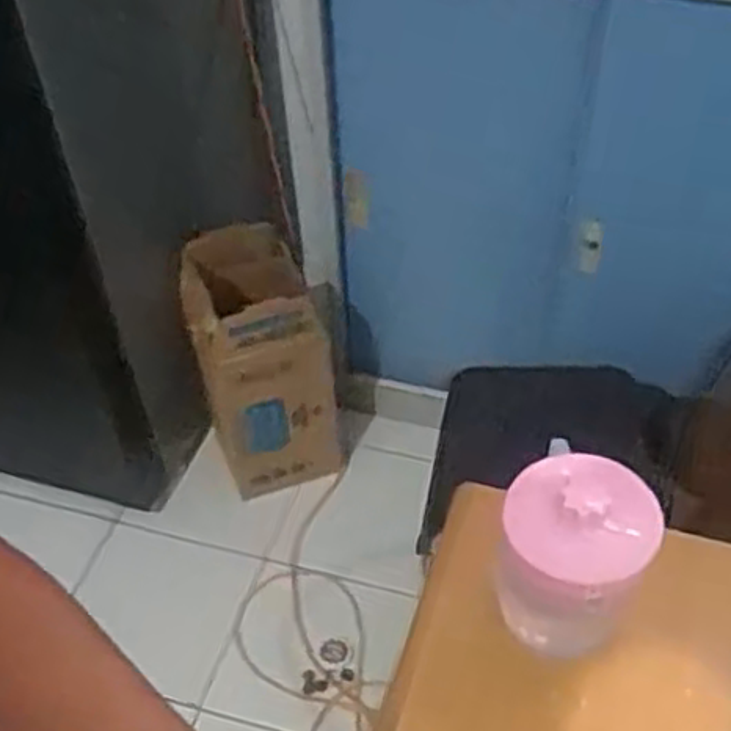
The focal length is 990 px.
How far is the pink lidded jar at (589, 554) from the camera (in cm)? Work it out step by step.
Endpoints: (570, 451), (570, 657)
Physical size ~ 16.7 cm
Size in pixels = 657 - 451 = 206 px
Depth = focal length * physical size / size in pixels = 990 * 16.7 / 206 = 80.3 cm
